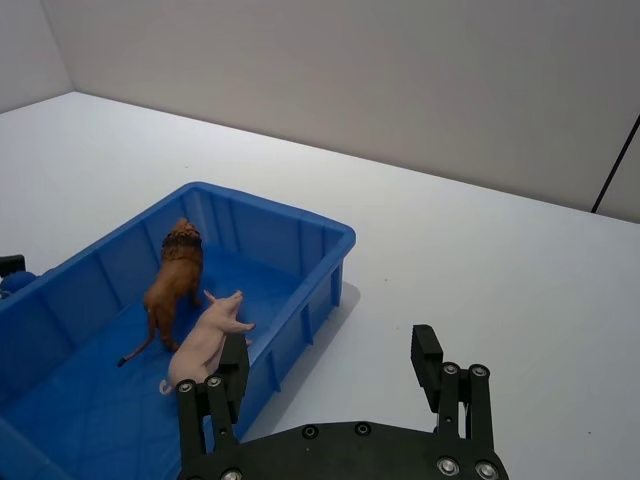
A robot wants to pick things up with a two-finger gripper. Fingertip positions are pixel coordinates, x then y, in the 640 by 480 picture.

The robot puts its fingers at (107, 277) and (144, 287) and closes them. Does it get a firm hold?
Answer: No

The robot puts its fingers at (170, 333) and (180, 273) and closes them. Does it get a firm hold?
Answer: No

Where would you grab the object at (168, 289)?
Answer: [[136, 299], [215, 303]]

